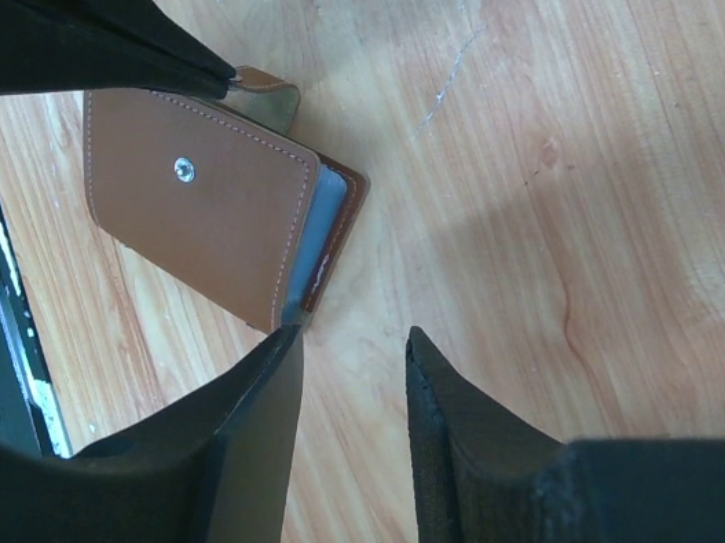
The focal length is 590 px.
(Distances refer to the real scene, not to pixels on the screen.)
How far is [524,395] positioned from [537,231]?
0.185 feet

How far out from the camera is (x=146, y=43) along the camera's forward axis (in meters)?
0.15

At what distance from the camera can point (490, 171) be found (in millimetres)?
201

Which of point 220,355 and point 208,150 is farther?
point 220,355

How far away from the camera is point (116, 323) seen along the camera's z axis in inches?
11.00

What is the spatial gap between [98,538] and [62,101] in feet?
0.92

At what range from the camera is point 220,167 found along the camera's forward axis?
20.7 centimetres

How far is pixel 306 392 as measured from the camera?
9.44 inches

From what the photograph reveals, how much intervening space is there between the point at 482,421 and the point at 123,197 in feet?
0.64

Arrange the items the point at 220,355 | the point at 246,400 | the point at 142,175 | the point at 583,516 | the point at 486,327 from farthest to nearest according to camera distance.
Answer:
the point at 220,355 > the point at 142,175 > the point at 486,327 > the point at 246,400 > the point at 583,516

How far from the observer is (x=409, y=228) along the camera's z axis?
21.5cm

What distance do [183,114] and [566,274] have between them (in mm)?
142

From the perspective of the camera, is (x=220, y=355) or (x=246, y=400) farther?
(x=220, y=355)

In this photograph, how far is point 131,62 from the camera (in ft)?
0.48

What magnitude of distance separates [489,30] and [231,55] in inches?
4.13

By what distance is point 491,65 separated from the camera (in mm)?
198

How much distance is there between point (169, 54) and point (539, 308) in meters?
0.14

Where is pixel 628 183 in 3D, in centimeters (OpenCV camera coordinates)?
(8.4, -2.8, 18.4)

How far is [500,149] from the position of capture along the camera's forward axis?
199 millimetres

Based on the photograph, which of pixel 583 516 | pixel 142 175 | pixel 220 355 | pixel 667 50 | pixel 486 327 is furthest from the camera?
pixel 220 355

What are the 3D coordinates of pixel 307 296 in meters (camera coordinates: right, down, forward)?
(-0.021, 0.009, 0.229)

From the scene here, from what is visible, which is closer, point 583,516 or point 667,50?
point 583,516

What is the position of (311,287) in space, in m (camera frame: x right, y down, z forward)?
(-0.019, 0.006, 0.228)
